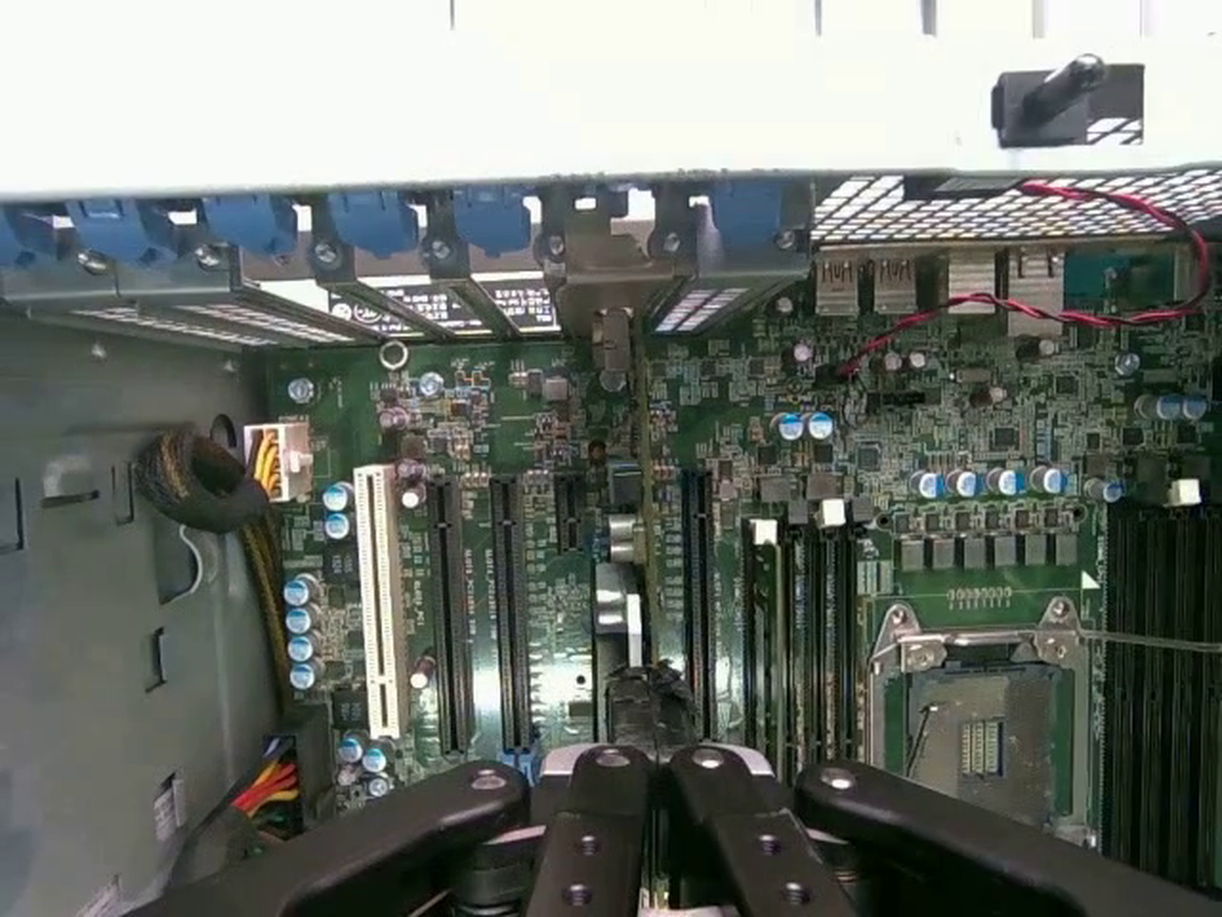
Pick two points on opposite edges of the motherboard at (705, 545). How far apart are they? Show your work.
Real size ≈ 27.5 cm
Endpoints: (283, 525), (1112, 565)
Size in pixels = √((1112 − 283)² + (565 − 525)²) = 830 px
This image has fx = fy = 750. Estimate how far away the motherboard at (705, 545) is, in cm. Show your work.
Distance from the camera = focal length × real size ÷ size in pixels = 750 × 27.5 ÷ 830 = 24.8 cm
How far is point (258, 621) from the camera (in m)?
0.24
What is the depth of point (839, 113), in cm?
9.2
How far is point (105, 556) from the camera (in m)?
0.17
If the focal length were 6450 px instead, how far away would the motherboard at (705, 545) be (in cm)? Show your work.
Distance from the camera = focal length × real size ÷ size in pixels = 6450 × 27.5 ÷ 830 = 213.7 cm
